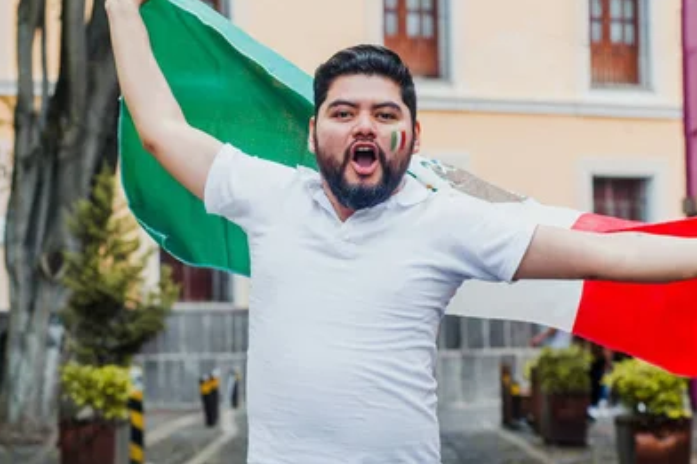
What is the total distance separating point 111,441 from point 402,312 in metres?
9.05

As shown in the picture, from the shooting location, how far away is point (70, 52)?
54.2 ft

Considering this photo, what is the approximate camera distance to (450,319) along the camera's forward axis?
27893 millimetres

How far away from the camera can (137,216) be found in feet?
15.0

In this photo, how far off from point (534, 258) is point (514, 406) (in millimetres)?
17057

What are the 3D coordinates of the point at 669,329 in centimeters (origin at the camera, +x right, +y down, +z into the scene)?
(82, 25, 427)

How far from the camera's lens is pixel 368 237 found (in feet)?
11.6

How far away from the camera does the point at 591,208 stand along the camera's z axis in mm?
30112

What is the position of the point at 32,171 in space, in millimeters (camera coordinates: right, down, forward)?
(-3229, -618, 17146)

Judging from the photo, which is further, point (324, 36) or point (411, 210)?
point (324, 36)

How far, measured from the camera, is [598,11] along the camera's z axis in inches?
1188

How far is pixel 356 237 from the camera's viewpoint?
11.6 ft

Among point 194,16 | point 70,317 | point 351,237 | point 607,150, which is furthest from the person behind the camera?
point 607,150

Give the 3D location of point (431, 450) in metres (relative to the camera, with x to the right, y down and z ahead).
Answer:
(0.18, 0.47, 3.62)

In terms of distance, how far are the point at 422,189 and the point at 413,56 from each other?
1016 inches

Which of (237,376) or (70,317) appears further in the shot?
(237,376)

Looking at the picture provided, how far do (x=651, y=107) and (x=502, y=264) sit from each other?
26.9m

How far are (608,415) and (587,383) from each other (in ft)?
19.2

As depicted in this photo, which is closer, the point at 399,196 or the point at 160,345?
the point at 399,196

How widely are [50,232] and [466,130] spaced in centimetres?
1287

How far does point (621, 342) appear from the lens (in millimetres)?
4358

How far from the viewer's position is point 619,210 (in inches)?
1193

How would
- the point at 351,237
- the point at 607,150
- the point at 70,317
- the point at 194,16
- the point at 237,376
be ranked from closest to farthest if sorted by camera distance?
the point at 351,237
the point at 194,16
the point at 70,317
the point at 237,376
the point at 607,150
